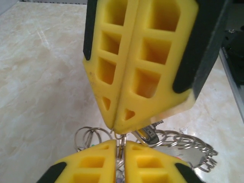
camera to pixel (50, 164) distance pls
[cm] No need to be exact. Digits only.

22

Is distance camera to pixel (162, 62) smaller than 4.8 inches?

Yes

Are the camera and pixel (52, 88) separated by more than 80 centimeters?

No

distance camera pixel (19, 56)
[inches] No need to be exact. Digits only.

15

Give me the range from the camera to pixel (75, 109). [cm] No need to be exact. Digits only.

28

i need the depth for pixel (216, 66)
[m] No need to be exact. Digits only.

0.34

